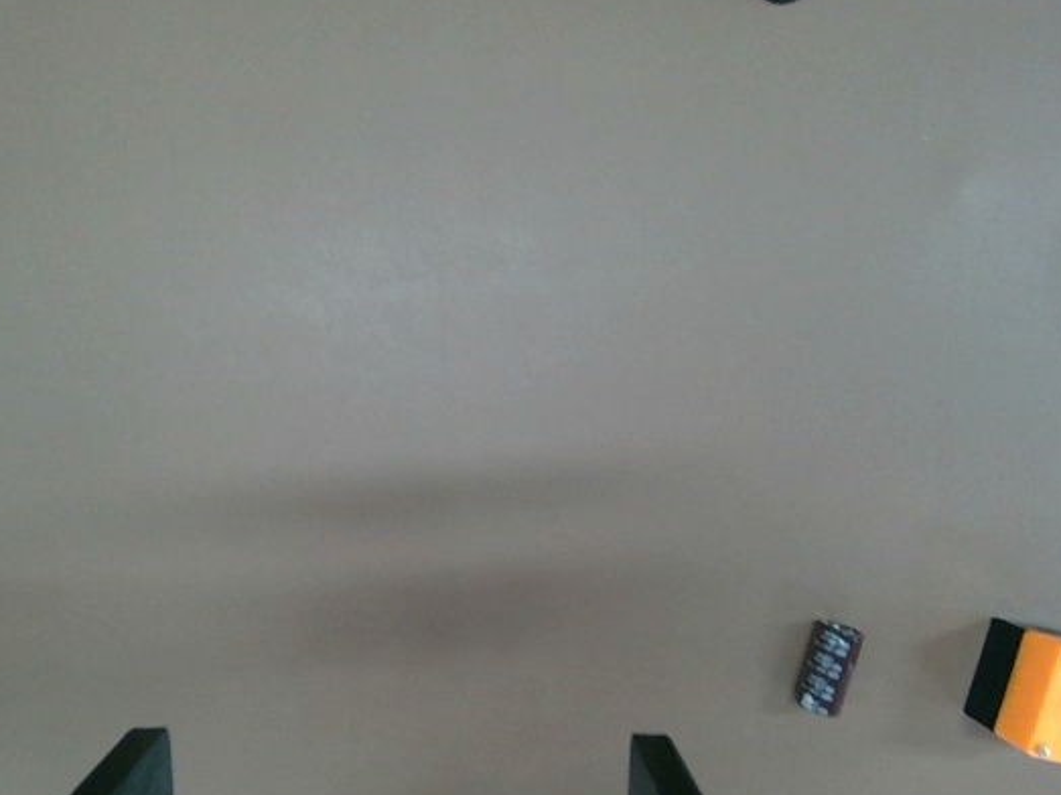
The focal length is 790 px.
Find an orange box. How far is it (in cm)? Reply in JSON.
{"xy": [1047, 692], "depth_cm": 51.0}
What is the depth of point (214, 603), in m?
0.540
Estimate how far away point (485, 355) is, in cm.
52.6
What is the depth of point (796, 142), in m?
0.517
